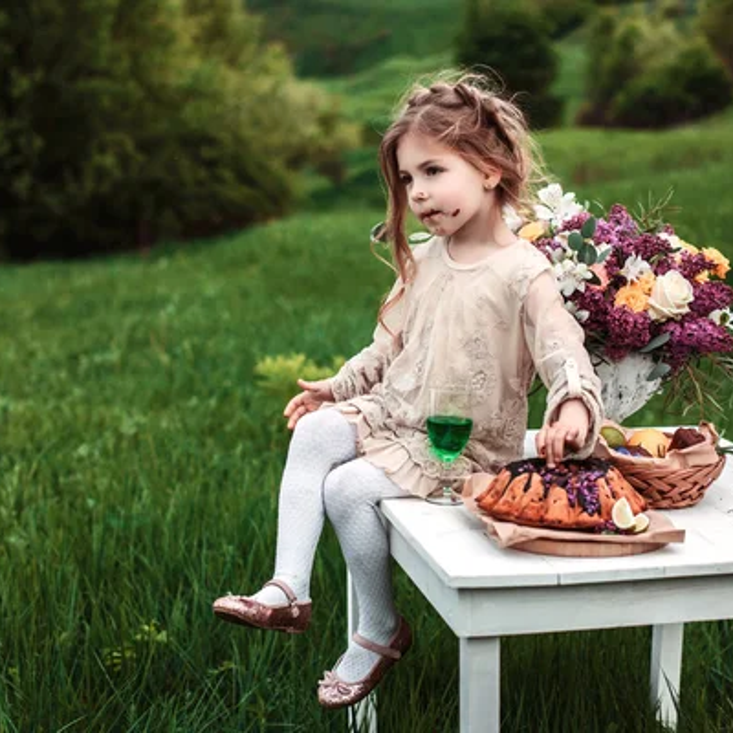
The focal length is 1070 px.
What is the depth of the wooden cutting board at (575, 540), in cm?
181.4
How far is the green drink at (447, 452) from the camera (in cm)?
207.2
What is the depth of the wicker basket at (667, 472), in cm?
211.5
